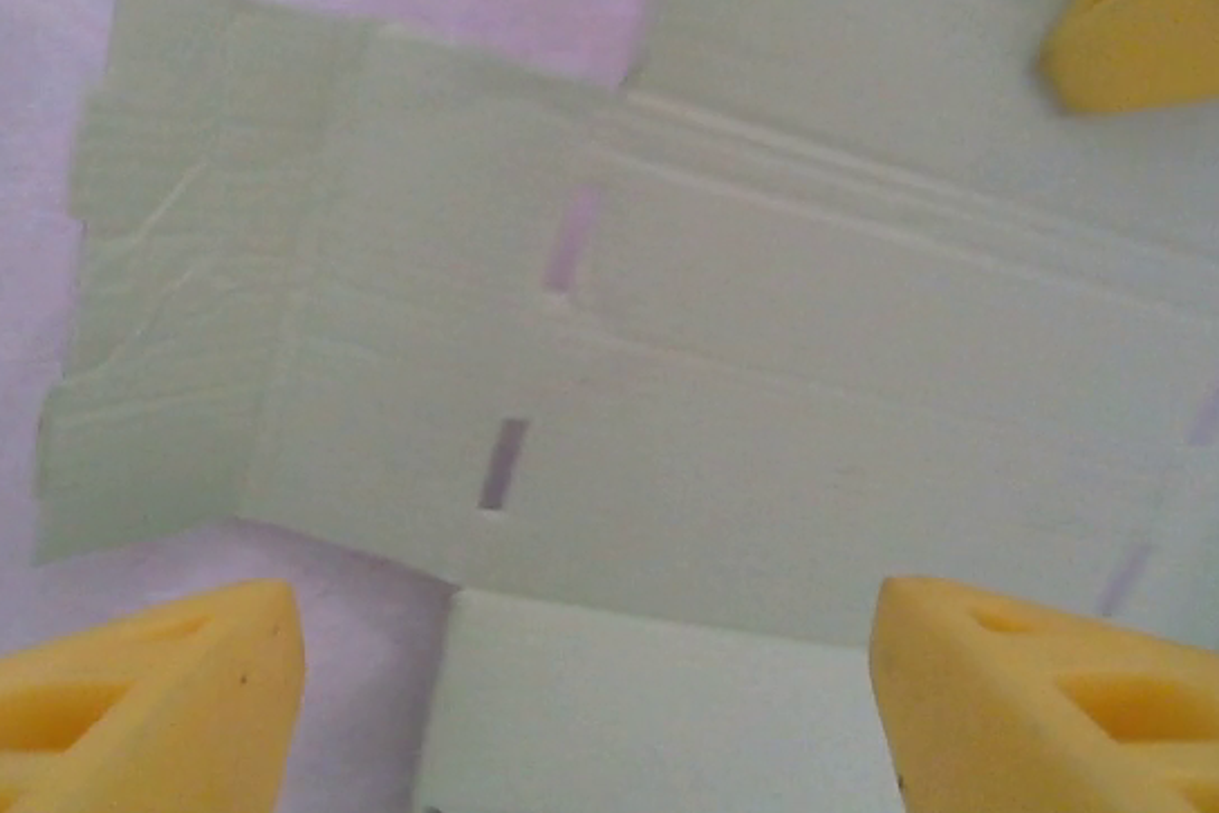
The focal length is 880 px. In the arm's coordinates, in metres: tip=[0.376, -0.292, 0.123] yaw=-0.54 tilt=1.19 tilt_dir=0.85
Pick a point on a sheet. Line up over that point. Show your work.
Sheet: at (771, 359)
Going straight down, the gripper lands at: (367, 800)
Gap right in the picture ≈ 0.049 m
Gap up in the picture ≈ 0.064 m
Picture right, in the arm's axes = (cos(yaw), sin(yaw)) = (cos(-0.54), sin(-0.54)) = (0.858, -0.514)
Picture up, in the arm's axes = (-sin(yaw), cos(yaw)) = (0.514, 0.858)
Move = gap right × picture right + gap up × picture up = 0.049 × (0.858, -0.514) + 0.064 × (0.514, 0.858) = (0.075, 0.030) m
Target = tip + move = (0.376, -0.292) + (0.075, 0.030) = (0.451, -0.262) m
Length of the move = √(0.075² + 0.030²) = 0.081 m
Lined up to begin with (within 0.02 m)? 0.081 ≥ 0.02, so no
